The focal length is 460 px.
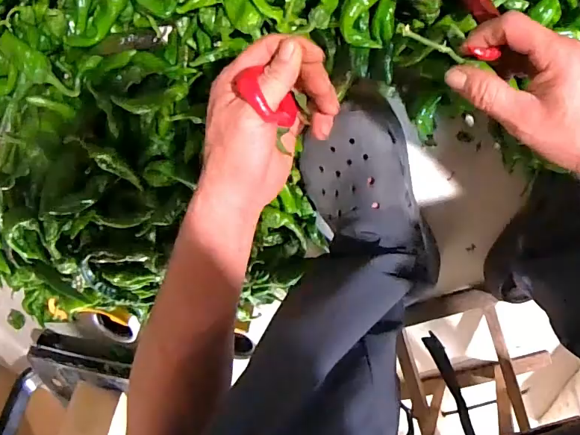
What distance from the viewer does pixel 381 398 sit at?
0.919 feet

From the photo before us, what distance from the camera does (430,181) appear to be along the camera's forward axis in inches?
19.85

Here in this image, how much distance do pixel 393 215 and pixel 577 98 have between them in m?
0.254

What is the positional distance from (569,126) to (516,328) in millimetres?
591

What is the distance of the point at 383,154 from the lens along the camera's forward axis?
452mm

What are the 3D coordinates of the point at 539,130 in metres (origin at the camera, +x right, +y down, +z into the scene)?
(0.149, -0.054, 0.243)

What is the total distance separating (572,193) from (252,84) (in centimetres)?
34.5

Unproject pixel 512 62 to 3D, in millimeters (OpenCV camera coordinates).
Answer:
(160, -117, 298)

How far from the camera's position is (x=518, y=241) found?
482 mm

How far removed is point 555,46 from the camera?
0.730ft

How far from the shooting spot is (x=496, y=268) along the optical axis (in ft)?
1.687

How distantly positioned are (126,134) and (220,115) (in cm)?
21.6

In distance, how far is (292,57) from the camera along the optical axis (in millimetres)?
294

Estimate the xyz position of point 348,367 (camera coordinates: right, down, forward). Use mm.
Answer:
(35, 100, 294)

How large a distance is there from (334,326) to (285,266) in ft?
0.892

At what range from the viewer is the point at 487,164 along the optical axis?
1.577 feet

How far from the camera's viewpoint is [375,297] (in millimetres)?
346

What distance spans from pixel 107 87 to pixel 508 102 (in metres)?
0.377
